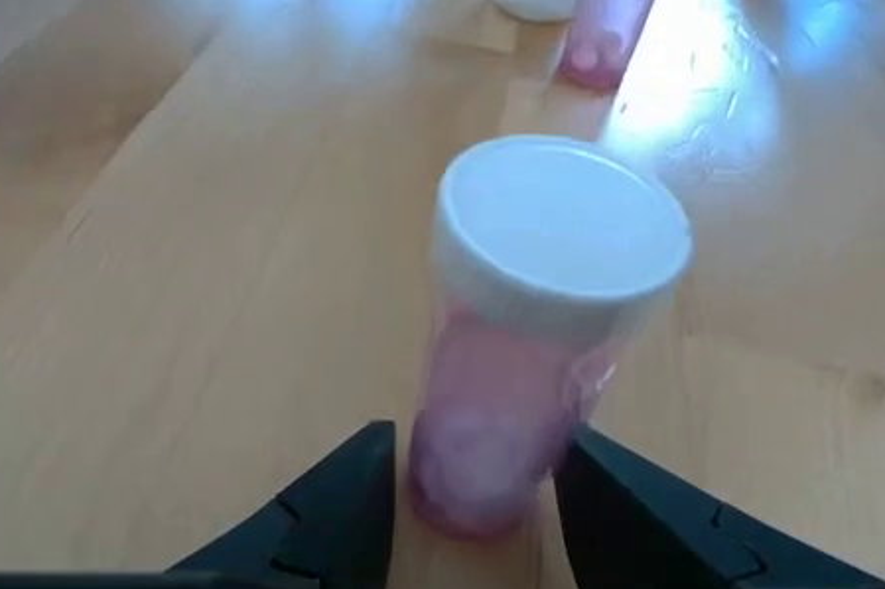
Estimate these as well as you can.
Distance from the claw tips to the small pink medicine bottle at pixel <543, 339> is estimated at 4.5 centimeters.
